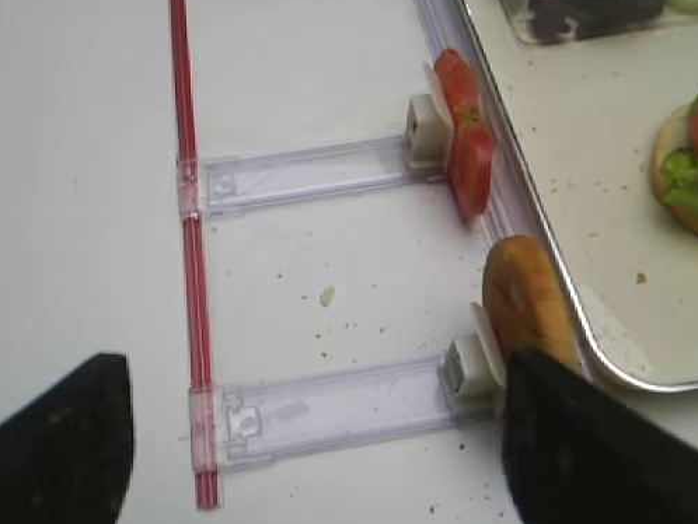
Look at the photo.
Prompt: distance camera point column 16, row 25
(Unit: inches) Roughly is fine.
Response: Approximately 18 in.

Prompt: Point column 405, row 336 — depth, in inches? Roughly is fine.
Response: I'd say 14 in.

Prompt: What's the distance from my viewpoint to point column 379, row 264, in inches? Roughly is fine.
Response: Depth: 15 in.

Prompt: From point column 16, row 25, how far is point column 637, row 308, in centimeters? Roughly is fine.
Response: That's roughly 43 cm.

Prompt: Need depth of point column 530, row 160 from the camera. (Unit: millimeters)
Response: Depth: 401 mm.

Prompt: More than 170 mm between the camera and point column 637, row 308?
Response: Yes.

